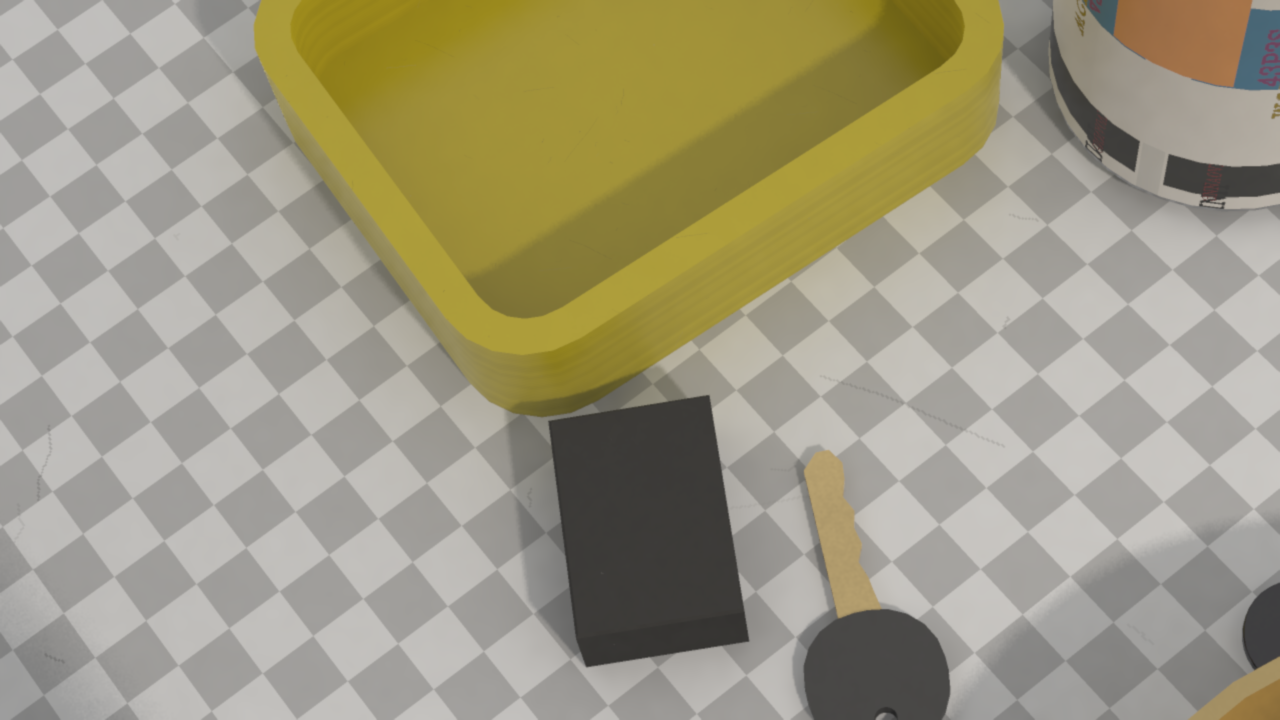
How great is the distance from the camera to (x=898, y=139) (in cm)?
43.9

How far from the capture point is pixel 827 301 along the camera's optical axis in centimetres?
45.3

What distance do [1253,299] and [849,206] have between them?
7.6cm

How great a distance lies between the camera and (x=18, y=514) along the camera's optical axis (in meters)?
0.45

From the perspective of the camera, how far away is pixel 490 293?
0.46 metres

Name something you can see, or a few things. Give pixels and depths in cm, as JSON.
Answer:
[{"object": "block", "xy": [647, 532], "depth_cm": 41.9}]

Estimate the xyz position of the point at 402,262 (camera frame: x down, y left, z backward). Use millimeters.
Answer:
(-18, 43, -439)

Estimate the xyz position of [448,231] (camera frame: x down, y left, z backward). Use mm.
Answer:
(-25, 37, -464)

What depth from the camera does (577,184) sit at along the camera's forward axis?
0.47m

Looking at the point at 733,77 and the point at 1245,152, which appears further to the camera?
the point at 733,77

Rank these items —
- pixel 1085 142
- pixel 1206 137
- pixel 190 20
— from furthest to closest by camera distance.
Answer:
pixel 190 20
pixel 1085 142
pixel 1206 137

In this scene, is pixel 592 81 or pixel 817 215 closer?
pixel 817 215

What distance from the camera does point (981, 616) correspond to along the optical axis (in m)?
0.42

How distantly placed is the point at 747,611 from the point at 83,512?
12.4 centimetres

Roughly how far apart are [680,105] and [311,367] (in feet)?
0.29

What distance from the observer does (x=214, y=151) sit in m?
0.48

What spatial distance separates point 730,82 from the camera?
0.47 meters

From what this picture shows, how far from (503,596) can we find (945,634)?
78mm
